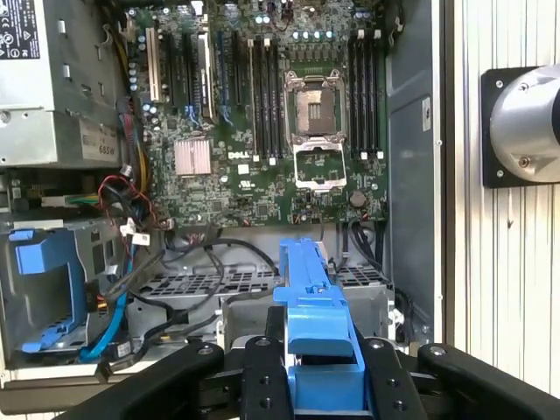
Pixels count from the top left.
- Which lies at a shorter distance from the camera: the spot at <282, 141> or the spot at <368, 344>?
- I'd say the spot at <368, 344>.
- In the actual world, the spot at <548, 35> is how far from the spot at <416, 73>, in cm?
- It comes to 27.0 centimeters.
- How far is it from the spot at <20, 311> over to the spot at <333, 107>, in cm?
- It comes to 41.5 centimeters.
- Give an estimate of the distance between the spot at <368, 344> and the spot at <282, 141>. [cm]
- Approximately 36.3 centimeters.
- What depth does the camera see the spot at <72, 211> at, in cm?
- Around 38.1 centimeters.
